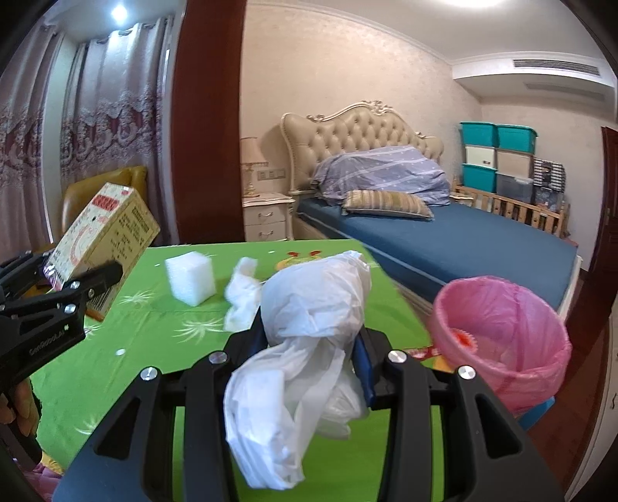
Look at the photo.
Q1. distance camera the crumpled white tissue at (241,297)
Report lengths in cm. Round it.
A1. 31 centimeters

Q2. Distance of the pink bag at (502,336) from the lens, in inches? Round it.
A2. 12 inches

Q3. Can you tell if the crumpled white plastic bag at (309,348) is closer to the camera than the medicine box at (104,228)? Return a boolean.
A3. true

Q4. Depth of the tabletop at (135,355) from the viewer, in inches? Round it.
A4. 9 inches

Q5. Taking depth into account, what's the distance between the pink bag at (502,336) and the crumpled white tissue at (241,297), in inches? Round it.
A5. 18 inches

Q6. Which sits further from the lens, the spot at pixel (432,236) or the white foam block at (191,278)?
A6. the spot at pixel (432,236)

